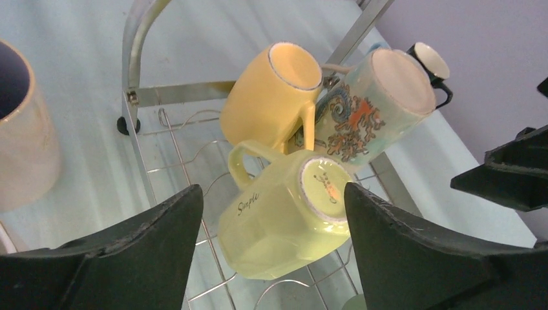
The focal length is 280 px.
Relative to the gripper, how far over to the left or right is the mug at (282,223)? Answer in millimeters. -> 6 millimeters right
Estimate how far from the lens the mug at (282,223) is. Answer in millimeters. -> 154 millimeters
